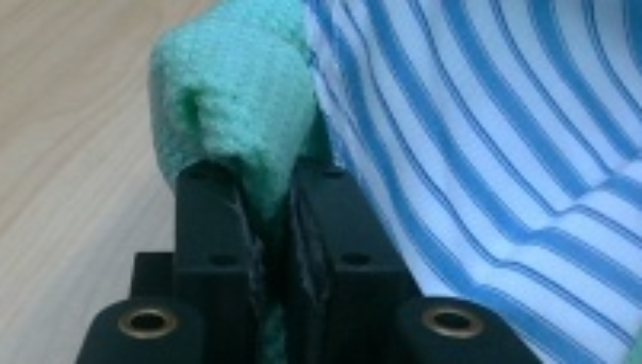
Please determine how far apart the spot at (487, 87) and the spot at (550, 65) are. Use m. 0.014 meters
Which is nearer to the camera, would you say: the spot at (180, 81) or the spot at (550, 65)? The spot at (180, 81)
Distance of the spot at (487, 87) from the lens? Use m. 0.133 meters
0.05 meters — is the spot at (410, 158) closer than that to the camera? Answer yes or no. No
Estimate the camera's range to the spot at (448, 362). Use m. 0.066 meters
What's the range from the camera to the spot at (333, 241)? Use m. 0.085 meters
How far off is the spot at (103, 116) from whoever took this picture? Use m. 0.275 meters
